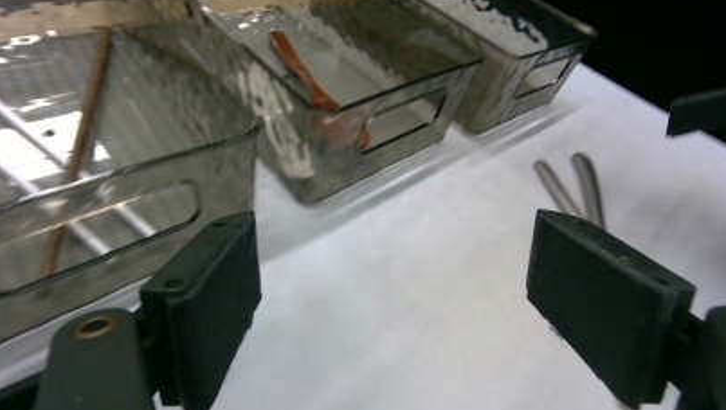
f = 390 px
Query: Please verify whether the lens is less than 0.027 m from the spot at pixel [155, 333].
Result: Nope
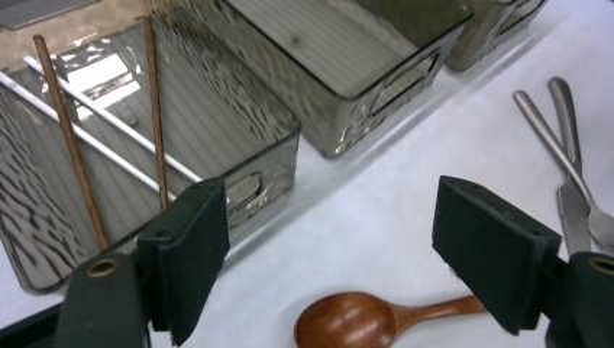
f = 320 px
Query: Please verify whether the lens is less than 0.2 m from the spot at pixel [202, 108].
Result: Nope
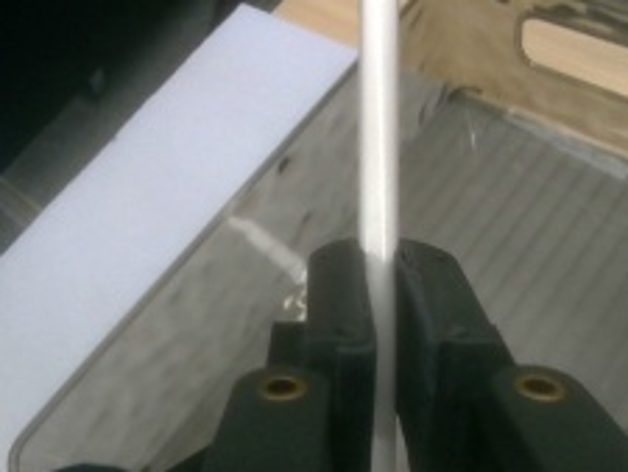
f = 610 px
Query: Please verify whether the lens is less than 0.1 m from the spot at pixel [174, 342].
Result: Nope
